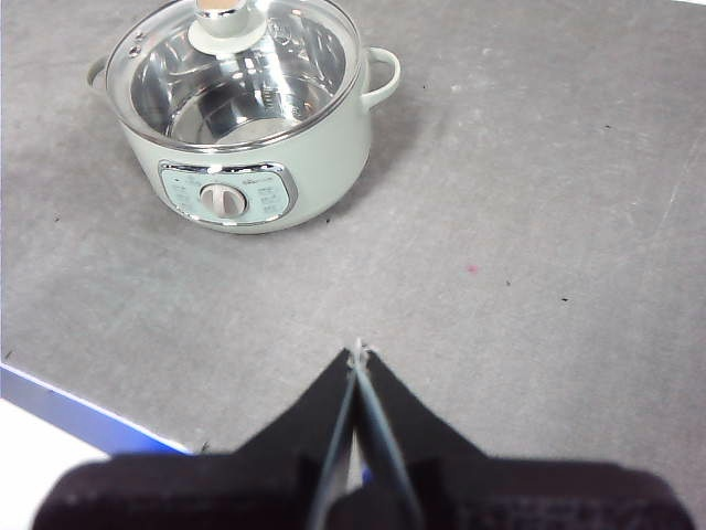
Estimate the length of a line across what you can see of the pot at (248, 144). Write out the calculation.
Real span ≈ 23.3 cm
Opposite edges: (143, 169), (359, 37)
Span in the image = sqrt((359 - 143)^2 + (169 - 37)^2) = 253 px
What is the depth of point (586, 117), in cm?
58.7
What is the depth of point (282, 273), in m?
0.500
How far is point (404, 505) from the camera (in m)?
0.076
